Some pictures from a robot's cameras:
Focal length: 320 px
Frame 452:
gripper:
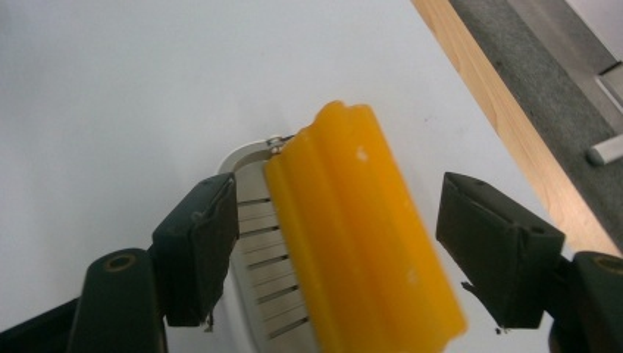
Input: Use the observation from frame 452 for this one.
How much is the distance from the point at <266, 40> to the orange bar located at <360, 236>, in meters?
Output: 0.192m
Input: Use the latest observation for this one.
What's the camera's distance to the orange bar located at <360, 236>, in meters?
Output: 0.131m
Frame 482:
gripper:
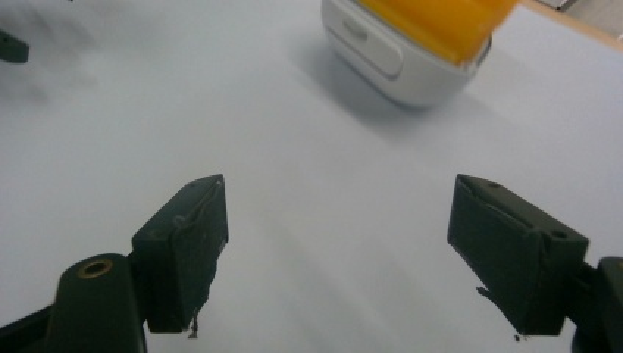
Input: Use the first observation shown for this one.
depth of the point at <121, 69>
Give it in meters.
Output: 0.229m
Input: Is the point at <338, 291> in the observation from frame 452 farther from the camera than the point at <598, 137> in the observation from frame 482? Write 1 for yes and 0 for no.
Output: 0
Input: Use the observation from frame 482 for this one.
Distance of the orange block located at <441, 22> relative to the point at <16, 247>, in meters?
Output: 0.291m
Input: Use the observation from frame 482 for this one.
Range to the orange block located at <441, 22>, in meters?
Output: 0.198m
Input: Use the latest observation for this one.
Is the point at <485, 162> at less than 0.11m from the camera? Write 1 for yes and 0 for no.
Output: 0
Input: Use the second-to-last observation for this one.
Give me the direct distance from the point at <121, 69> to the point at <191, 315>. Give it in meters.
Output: 0.221m
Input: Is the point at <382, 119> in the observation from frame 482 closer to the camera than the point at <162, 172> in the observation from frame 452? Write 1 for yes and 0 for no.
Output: 0
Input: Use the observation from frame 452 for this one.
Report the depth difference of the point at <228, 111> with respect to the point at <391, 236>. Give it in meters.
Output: 0.103m
